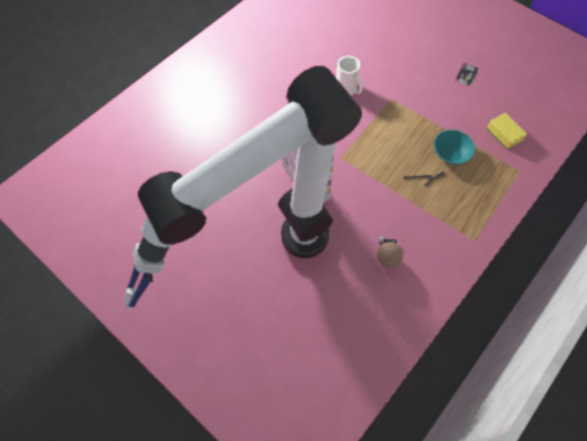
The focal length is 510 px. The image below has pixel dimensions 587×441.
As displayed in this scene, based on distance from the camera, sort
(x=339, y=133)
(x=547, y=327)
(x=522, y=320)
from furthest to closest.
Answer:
(x=522, y=320), (x=547, y=327), (x=339, y=133)

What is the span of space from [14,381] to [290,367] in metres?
1.144

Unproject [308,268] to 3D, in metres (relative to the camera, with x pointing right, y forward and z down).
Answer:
(0.040, 1.332, 0.124)

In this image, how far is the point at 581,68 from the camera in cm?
161.8

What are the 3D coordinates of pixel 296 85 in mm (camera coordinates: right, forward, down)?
(4, 886, -236)

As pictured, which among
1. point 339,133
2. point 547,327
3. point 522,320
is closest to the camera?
point 339,133

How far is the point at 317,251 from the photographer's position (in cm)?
132.0

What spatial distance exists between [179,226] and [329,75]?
390 mm

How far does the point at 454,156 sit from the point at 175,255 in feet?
2.745

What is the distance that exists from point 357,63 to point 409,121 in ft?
0.767

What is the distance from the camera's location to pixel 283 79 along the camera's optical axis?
1617 millimetres

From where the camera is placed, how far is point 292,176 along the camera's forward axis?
1.427 m

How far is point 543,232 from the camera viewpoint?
2.021 meters

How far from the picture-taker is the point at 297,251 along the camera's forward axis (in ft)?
4.315

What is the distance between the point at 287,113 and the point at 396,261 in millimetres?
555

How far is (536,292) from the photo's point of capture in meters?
1.665

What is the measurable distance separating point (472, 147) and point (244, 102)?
696 millimetres

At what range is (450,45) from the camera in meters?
1.671

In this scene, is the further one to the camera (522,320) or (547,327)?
(522,320)

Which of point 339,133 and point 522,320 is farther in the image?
point 522,320

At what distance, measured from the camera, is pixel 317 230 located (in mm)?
1235

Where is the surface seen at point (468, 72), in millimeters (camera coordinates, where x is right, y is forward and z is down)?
(563, 1617, -476)
